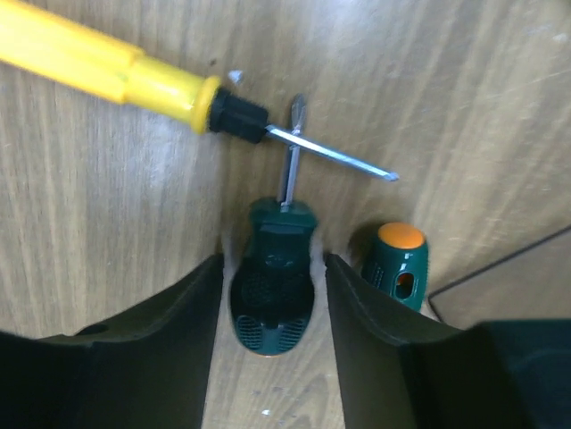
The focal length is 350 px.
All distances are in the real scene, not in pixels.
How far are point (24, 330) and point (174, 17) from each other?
15.7cm

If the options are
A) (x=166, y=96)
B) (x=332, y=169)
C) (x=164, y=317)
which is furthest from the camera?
(x=332, y=169)

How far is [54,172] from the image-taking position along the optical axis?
132 millimetres

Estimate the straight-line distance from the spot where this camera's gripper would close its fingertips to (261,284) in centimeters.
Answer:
2.5

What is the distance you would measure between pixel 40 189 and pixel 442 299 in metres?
0.18

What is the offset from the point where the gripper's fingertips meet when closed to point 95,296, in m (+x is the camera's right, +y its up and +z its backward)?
(-0.081, -0.017, -0.009)

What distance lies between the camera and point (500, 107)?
0.419 feet

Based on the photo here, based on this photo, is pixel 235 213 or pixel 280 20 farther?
pixel 235 213

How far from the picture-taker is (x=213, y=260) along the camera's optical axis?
136 mm

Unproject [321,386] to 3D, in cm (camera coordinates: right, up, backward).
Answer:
(1.9, -9.3, -19.1)

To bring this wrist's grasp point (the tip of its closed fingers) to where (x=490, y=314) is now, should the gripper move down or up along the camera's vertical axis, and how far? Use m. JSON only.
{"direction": "down", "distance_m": 0.029}

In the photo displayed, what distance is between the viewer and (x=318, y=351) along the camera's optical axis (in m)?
0.18

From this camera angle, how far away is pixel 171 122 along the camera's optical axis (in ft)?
0.41

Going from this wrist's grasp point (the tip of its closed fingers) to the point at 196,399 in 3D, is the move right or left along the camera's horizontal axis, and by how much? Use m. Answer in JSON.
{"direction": "left", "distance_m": 0.021}

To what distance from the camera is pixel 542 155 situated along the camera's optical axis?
13.7 centimetres

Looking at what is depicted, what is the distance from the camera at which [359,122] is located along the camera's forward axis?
12.8 cm

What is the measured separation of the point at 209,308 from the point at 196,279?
14mm

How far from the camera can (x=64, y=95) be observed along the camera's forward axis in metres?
0.12

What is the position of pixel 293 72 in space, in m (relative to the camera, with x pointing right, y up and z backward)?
(0.002, 0.049, -0.120)

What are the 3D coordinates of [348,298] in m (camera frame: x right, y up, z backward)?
(0.016, -0.022, -0.094)

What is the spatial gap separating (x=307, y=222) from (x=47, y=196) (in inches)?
4.03

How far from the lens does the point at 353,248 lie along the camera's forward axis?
153 mm

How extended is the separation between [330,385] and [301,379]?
0.057 feet

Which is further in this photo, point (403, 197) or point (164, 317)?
point (403, 197)

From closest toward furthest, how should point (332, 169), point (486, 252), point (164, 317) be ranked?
point (164, 317)
point (332, 169)
point (486, 252)

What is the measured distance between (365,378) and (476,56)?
0.366 feet

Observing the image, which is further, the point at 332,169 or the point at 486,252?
the point at 486,252
